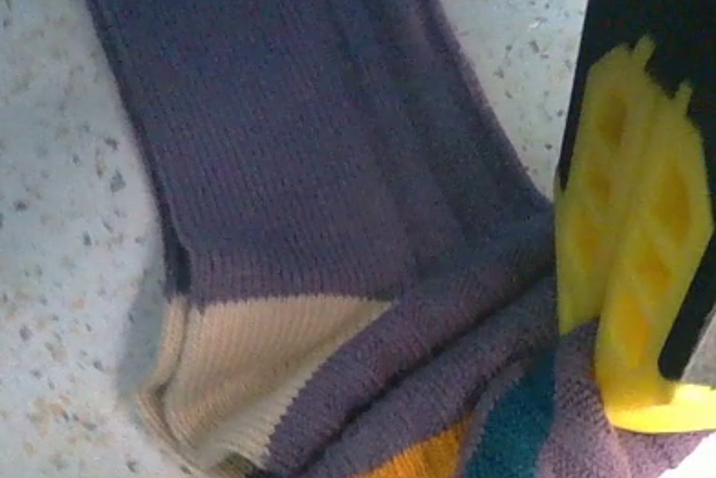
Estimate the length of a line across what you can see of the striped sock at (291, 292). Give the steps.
Physical span ≈ 9.3 cm
Edge pixels: (154, 372), (516, 163)
Apparent span = sqrt((516 - 154)^2 + (372 - 163)^2) = 418 px
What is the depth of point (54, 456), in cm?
14.5
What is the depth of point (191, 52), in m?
0.168
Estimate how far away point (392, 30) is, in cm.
17.5
